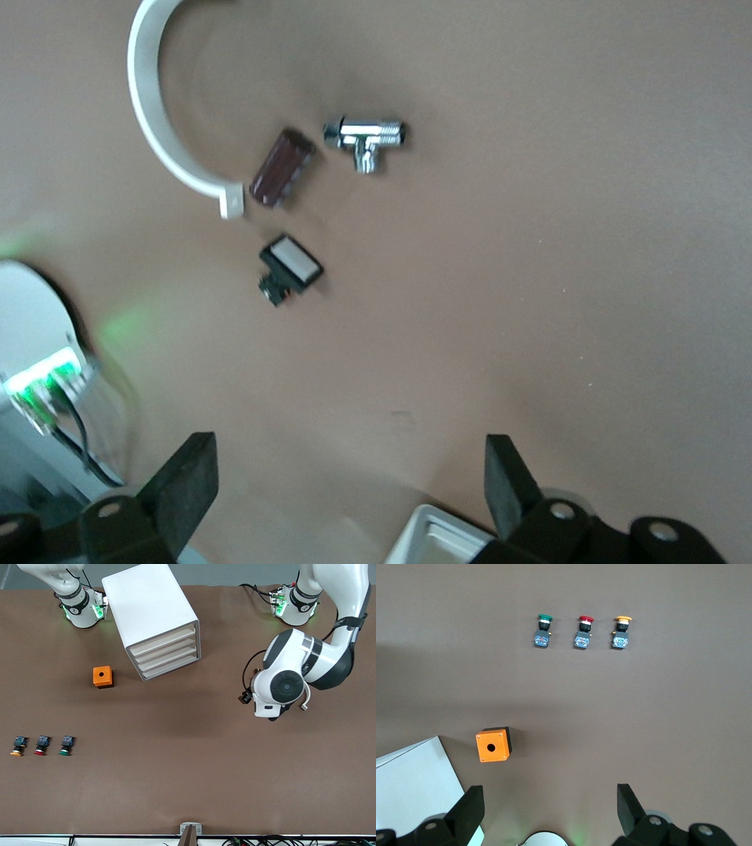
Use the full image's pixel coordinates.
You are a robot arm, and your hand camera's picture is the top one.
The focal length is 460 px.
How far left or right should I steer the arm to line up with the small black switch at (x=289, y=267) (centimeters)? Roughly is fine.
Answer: left: 7 cm
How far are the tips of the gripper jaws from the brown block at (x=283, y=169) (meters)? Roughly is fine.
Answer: 0.25 m
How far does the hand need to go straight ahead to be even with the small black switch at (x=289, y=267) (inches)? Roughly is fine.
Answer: 9 in
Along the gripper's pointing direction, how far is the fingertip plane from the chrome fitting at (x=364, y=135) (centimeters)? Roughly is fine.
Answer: 17 cm
